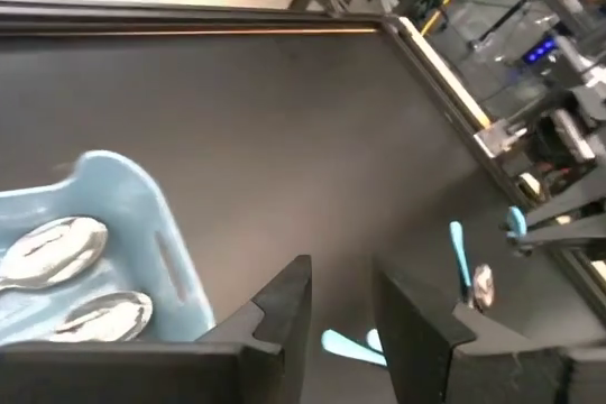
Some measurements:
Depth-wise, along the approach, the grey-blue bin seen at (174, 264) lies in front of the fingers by 3.3 inches.
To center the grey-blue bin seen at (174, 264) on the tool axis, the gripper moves 3.3 inches to the left and 1.8 inches down.
